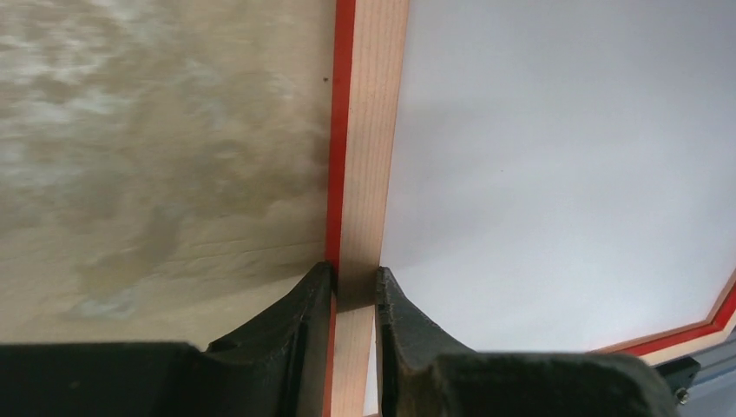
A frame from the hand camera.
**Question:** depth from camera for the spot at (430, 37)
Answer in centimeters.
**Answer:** 13.1 cm.

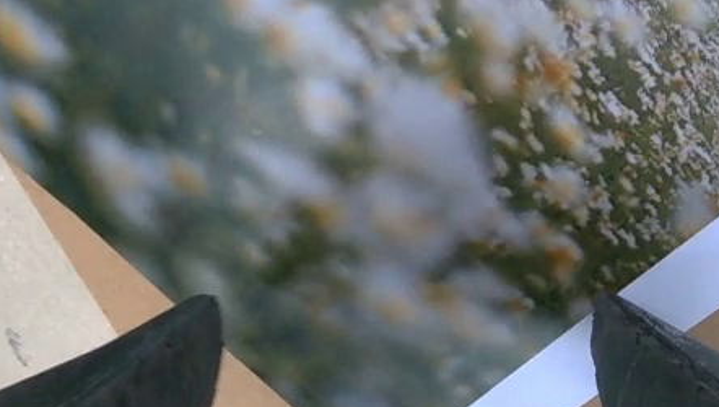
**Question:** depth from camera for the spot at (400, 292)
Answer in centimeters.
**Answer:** 16.1 cm.

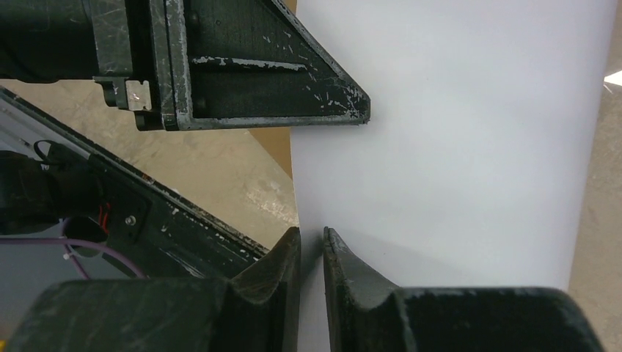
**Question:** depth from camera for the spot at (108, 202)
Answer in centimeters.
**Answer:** 44.4 cm.

